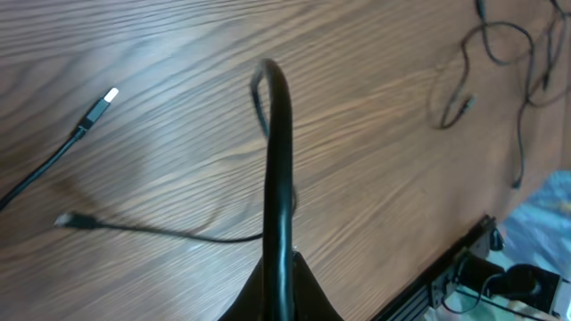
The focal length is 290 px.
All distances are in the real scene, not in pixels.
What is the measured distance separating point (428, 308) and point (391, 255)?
0.165 meters

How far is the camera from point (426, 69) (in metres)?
0.449

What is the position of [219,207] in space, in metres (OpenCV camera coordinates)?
(-0.072, 0.050, 0.311)

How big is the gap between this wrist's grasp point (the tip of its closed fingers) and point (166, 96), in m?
0.222

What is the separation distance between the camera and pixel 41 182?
0.749 feet

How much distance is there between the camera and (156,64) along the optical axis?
256mm

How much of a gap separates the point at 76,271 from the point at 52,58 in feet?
0.586

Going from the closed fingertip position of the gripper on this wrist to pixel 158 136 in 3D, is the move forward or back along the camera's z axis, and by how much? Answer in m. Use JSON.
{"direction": "forward", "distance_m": 0.172}

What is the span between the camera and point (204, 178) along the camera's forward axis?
297 mm

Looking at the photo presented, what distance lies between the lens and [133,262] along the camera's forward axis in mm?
275

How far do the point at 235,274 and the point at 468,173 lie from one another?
49.6 centimetres

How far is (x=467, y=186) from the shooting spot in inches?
22.80

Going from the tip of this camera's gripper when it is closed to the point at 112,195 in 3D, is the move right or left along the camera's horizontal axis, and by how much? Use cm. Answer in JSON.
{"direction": "left", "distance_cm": 15.4}

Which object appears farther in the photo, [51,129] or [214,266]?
[214,266]

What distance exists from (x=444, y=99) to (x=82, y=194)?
521 mm

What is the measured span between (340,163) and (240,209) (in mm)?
148

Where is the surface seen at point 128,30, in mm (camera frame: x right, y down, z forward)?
(-132, -109, 241)

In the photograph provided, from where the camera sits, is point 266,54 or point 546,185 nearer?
point 266,54

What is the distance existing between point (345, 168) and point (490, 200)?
457 millimetres

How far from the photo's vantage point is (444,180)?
0.532 meters

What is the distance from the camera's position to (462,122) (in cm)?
52.9

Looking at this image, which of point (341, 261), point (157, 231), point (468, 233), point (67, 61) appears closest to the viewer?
point (67, 61)

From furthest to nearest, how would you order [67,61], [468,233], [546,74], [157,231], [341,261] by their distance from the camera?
1. [546,74]
2. [468,233]
3. [341,261]
4. [157,231]
5. [67,61]

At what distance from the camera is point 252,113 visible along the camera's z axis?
31.2 centimetres

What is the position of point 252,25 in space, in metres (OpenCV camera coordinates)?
(-0.035, -0.138, 0.294)

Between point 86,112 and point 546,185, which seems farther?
point 546,185

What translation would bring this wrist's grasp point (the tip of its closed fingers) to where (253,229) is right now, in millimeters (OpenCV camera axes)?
(-37, 46, 243)
